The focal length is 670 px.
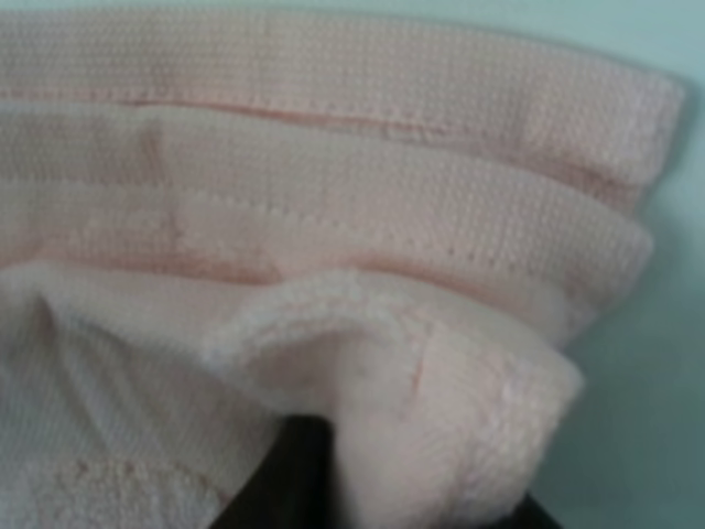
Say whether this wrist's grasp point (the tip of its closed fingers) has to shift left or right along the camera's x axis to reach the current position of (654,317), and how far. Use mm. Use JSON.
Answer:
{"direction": "right", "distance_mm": 46}

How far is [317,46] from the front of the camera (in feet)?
0.354

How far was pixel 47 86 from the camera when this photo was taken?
11.2 centimetres

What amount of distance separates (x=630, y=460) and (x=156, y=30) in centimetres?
10.9

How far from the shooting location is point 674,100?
10.0cm

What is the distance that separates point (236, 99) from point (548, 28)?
0.050 meters

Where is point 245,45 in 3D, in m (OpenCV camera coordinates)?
(-0.018, -0.036, 0.109)

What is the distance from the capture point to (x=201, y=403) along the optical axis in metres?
0.114

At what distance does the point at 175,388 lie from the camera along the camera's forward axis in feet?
0.372

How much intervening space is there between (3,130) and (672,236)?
10.9 centimetres

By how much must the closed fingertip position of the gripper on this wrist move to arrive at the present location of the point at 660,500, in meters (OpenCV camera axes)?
(0.053, 0.013, 0.004)

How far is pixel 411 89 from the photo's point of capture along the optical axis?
10.7 cm

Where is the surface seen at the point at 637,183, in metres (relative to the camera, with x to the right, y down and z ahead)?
(0.043, -0.013, 0.104)

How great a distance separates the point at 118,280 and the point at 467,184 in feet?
0.193

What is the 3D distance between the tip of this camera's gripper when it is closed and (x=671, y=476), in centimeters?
5.5

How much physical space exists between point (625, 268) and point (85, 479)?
0.315 feet

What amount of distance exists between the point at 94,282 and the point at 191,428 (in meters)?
0.029

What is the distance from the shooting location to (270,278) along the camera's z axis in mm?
112

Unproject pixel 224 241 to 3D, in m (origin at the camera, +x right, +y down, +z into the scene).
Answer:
(-0.022, -0.004, 0.111)

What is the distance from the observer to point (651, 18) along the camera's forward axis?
0.098 m

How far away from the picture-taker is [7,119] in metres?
0.111
